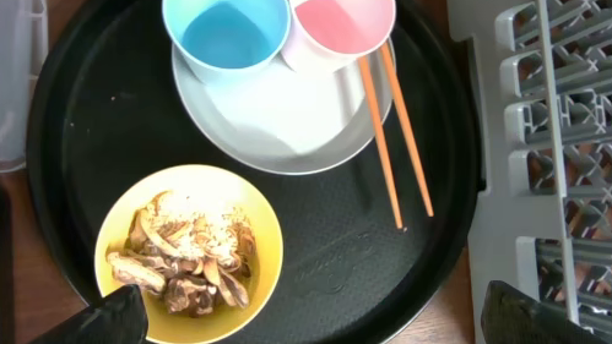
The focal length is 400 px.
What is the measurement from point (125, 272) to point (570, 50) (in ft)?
1.593

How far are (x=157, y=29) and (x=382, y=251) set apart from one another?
26.5 centimetres

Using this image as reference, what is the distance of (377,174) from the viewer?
14.15 inches

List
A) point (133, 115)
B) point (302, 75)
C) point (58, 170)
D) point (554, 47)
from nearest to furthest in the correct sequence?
point (58, 170) < point (133, 115) < point (302, 75) < point (554, 47)

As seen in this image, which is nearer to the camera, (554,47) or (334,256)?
(334,256)

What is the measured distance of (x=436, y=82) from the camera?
381 millimetres

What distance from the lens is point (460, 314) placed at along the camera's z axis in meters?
0.377

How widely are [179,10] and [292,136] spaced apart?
0.436 feet

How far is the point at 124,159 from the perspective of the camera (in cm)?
30.7

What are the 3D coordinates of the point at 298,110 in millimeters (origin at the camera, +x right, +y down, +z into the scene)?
(-6, -53, 343)

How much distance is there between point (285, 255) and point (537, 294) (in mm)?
210

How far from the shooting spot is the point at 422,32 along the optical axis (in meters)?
0.368

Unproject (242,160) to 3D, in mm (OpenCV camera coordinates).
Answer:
(-49, -9, 309)

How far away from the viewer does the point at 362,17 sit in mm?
290

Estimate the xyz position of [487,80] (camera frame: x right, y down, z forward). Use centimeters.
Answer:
(16.4, -8.3, 35.2)

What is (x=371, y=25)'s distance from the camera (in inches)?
11.24

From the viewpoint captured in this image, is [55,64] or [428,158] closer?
[55,64]

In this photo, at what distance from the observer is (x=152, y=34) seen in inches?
12.52

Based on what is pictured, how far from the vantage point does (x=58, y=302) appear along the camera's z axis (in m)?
0.290

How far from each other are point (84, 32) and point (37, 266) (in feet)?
0.565

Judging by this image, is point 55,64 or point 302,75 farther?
point 302,75

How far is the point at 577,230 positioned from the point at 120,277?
0.431m

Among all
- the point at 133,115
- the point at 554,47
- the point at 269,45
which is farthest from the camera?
the point at 554,47
